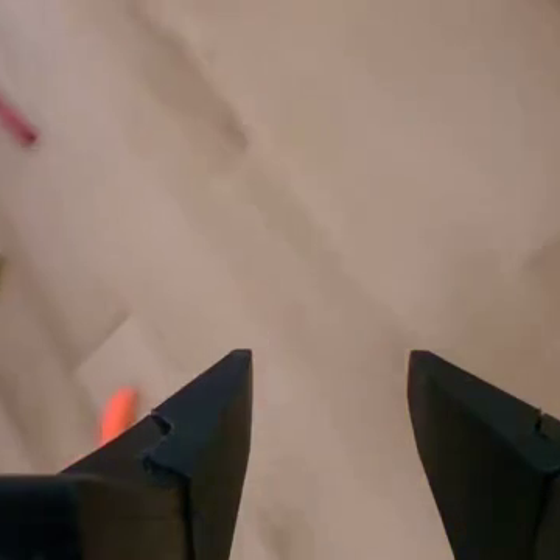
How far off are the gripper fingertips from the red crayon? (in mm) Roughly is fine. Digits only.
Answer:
234
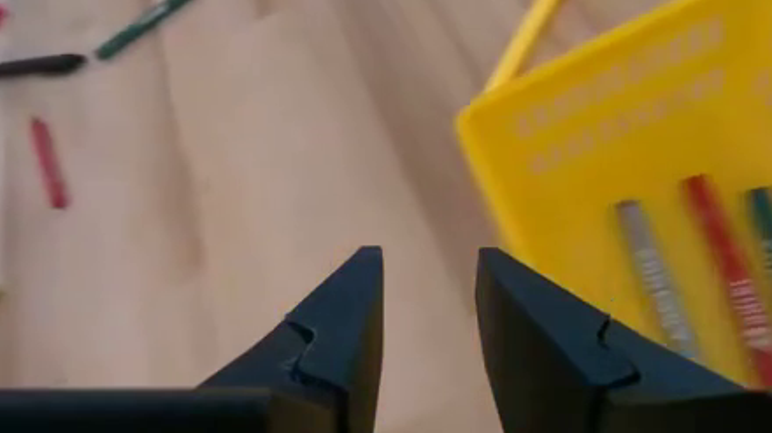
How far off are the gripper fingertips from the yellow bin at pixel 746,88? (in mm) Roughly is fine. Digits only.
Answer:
153
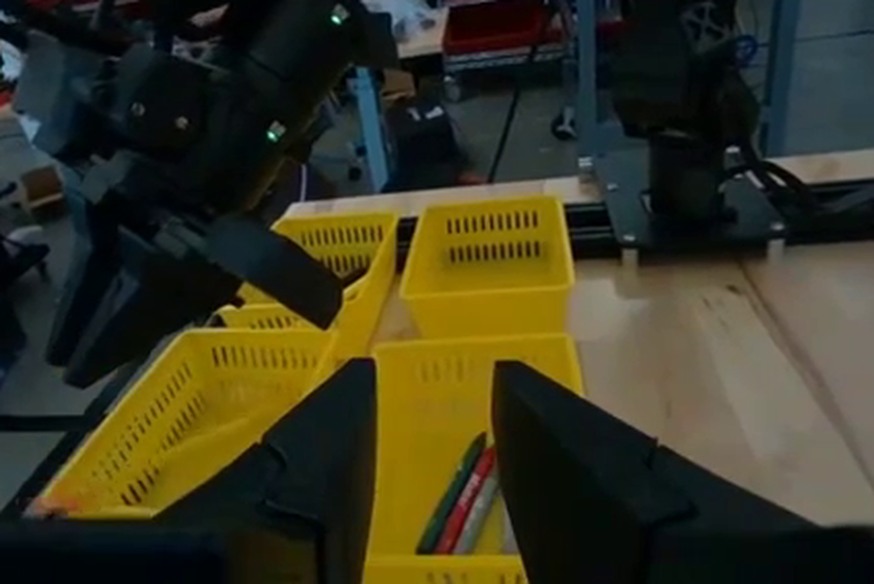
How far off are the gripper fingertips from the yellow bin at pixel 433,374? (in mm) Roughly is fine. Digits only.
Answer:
280
